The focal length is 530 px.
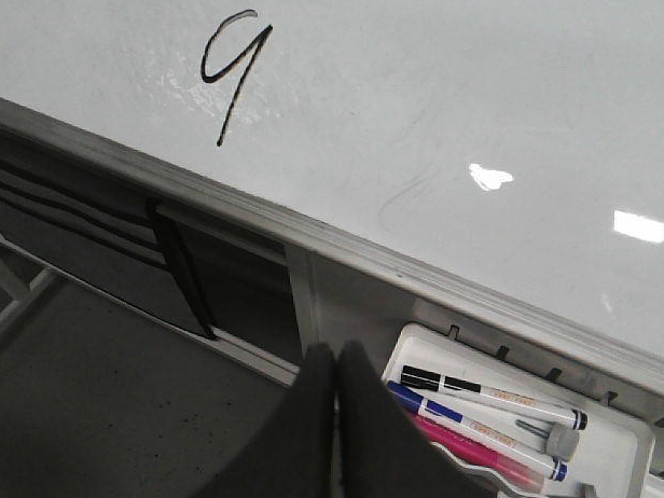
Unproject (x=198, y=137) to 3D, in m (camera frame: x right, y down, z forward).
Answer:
(-0.088, -0.074, 0.349)

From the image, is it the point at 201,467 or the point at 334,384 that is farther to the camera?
the point at 201,467

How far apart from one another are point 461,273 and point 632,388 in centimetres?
10.5

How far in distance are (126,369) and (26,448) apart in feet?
0.761

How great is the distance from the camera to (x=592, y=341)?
0.920 ft

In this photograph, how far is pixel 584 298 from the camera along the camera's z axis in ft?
0.915

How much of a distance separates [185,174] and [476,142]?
0.192m

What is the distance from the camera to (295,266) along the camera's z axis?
44.5cm

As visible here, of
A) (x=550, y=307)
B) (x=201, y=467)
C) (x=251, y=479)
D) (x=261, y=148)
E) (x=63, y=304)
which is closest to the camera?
(x=251, y=479)

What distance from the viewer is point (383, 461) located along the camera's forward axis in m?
0.071

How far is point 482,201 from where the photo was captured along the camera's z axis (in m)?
0.289

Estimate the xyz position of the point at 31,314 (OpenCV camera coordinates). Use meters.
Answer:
(-0.688, 0.149, 1.234)

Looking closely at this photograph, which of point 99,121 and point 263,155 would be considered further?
point 99,121

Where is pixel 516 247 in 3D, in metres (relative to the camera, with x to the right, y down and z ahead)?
(0.100, -0.001, 0.287)

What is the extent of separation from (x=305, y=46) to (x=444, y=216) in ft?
0.422

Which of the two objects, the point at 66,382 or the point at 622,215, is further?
the point at 66,382

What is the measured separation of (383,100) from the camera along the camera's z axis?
299 mm

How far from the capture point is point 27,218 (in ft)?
2.182

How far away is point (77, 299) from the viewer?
1.268 m

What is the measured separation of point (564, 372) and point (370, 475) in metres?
0.377

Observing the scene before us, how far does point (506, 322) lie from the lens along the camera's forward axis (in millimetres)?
294

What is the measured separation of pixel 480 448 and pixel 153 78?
0.351 metres

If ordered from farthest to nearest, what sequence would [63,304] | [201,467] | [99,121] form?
[63,304] > [201,467] > [99,121]
